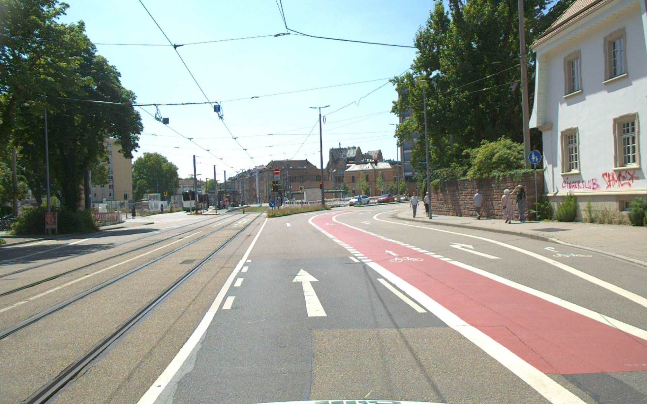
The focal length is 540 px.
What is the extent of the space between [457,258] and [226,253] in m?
6.70

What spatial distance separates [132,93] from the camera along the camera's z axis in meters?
37.9

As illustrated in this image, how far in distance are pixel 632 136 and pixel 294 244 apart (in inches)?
512

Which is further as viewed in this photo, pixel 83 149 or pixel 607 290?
pixel 83 149

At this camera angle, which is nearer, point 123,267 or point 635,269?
point 635,269

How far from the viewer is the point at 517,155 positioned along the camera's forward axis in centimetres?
3065

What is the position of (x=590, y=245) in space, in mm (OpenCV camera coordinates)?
(7290, 1235, 15126)

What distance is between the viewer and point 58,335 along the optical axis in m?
6.41

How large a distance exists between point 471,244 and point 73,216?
87.0 ft

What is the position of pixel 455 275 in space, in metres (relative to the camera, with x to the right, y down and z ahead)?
(2.40, 1.40, 10.34)

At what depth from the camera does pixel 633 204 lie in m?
19.3

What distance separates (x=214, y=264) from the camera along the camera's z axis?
43.1 ft

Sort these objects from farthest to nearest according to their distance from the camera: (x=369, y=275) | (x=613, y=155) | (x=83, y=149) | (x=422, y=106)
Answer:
(x=422, y=106)
(x=83, y=149)
(x=613, y=155)
(x=369, y=275)

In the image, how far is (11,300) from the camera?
892 centimetres

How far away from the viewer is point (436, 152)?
190ft

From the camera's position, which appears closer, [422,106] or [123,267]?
[123,267]

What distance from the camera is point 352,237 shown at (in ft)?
69.8

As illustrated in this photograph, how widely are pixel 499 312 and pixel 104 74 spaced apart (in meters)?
33.1

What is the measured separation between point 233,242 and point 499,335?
50.4ft

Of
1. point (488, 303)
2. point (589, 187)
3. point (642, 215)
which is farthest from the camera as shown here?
point (589, 187)

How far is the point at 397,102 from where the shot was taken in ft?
193

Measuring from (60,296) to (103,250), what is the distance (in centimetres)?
1019

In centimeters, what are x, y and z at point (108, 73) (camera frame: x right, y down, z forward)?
(-1461, -792, 3602)
